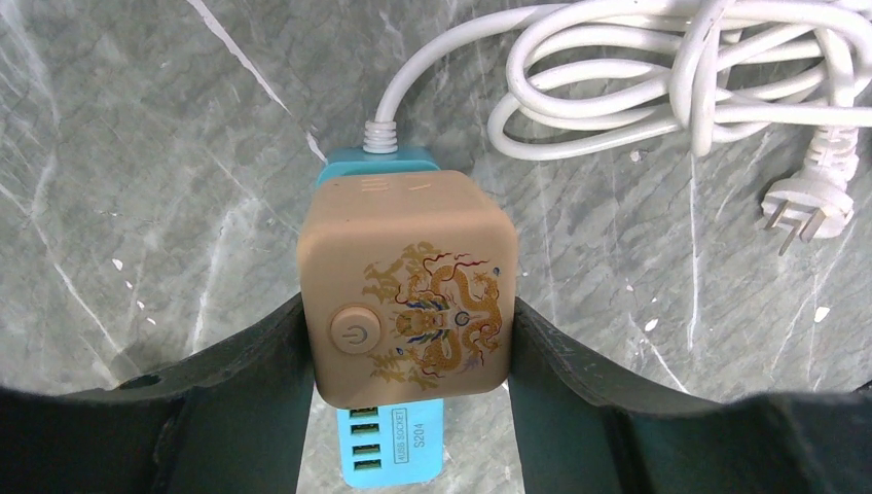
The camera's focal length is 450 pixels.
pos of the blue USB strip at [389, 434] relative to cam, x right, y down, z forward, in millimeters -21, 86, 205
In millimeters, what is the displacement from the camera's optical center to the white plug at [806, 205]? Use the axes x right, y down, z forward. 186, -22, 219
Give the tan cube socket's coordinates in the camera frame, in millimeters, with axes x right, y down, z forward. -7, -1, 110
